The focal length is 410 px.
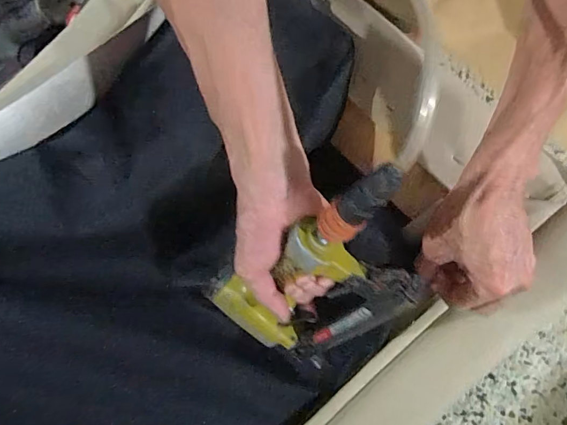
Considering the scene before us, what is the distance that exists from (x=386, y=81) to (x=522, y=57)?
0.483 feet

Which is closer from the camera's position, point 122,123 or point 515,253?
point 515,253

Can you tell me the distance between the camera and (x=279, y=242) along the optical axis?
32.9 cm

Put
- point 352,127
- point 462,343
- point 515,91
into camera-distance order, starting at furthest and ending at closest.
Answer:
point 352,127 > point 462,343 > point 515,91

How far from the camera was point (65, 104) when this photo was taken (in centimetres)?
51.3

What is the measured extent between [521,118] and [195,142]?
0.347m

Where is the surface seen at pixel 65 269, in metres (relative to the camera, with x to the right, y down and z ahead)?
(-0.245, 0.064, 0.473)

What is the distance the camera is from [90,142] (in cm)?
50.4

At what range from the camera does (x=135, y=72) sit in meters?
0.502

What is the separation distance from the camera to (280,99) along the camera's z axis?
318mm

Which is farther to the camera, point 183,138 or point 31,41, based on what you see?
point 31,41

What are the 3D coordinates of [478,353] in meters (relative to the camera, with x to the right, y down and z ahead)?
(0.182, 0.131, 0.375)

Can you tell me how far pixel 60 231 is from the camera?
47.4 centimetres

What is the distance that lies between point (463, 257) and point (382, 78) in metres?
0.205

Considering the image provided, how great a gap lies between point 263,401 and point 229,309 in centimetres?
11.8

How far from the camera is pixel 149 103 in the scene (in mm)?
499

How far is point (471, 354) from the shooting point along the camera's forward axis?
0.377 meters

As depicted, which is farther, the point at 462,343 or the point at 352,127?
the point at 352,127

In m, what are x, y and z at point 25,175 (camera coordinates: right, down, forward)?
(-0.302, -0.044, 0.497)

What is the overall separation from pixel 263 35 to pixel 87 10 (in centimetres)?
34.2

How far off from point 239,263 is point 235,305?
77mm

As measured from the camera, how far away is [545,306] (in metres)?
0.358

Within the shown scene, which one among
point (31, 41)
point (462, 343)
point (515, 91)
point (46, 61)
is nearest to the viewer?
point (515, 91)
